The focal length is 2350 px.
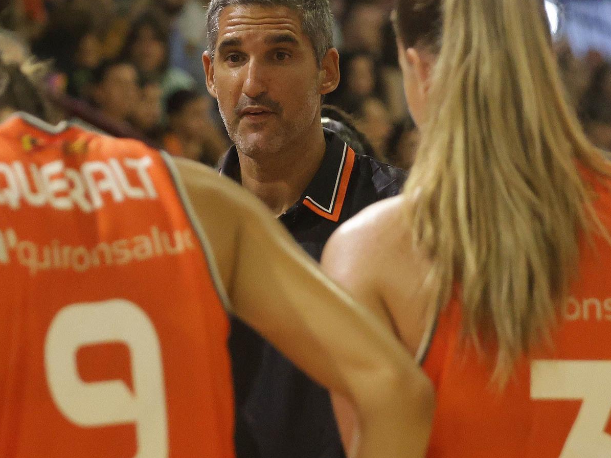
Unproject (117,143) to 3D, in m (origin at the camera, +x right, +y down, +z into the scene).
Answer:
(-0.25, -0.11, 3.17)

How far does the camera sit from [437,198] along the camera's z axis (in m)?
3.40

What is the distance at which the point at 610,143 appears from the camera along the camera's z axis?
18.6 m

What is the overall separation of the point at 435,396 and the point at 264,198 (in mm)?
2128

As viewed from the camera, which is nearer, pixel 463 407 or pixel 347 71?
pixel 463 407

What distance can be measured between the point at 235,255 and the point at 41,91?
33.5 inches

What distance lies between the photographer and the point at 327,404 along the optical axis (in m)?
4.67

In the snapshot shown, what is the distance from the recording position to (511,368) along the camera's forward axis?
3.28 metres

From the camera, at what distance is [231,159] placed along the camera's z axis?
5.43m

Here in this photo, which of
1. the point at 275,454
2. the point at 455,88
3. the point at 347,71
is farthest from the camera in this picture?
the point at 347,71

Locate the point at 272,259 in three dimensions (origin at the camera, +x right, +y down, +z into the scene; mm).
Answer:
(-43, 40, 3063)

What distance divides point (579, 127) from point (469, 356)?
1.39 feet

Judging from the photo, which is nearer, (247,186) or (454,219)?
(454,219)

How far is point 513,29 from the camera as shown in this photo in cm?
339

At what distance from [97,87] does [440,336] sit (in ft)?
31.8

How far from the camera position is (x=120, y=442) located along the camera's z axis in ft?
9.58

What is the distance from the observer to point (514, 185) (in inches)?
132

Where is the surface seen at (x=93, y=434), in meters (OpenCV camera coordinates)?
(-0.26, 0.25, 2.90)

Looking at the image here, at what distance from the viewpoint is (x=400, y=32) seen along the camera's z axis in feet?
12.4

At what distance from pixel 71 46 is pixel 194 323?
10.3 meters

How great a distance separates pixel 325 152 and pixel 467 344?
6.51ft

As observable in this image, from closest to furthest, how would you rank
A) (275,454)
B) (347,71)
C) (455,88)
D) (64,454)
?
(64,454) < (455,88) < (275,454) < (347,71)

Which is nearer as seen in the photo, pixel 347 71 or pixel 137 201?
pixel 137 201
